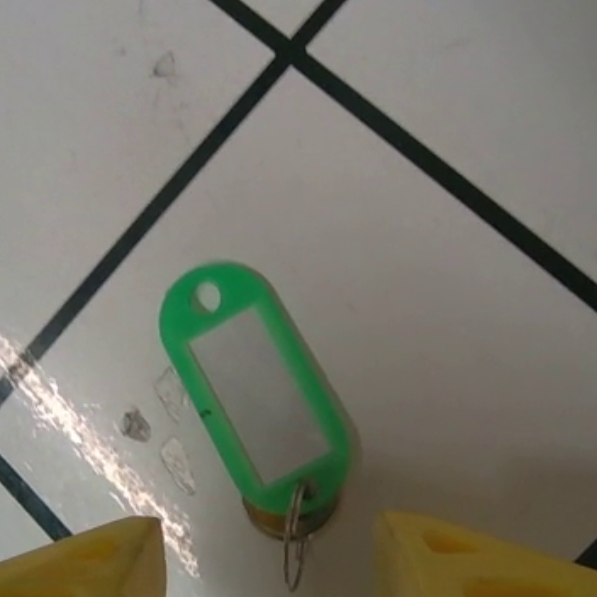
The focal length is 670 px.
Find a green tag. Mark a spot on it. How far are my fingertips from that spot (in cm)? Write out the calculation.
Where the fingertips would meet: at (267, 549), depth ≈ 9.3 cm
Green tag: at (265, 404), depth ≈ 12.4 cm
Forward = object depth - fingertip depth = 12.4 - 9.3 = 3.1 cm
Right of the fingertips ≈ 0.0 cm
Down from the fingertips ≈ -1.5 cm
Distance = sqrt(forward^2 + right^2 + down^2) = sqrt(3.1^2 + 0.0^2 + (-1.5)^2) = 3.4 cm
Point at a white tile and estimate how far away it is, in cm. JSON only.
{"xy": [585, 48], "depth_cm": 11.7}
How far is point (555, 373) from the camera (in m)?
0.114
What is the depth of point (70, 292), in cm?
13.4
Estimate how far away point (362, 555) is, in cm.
11.9
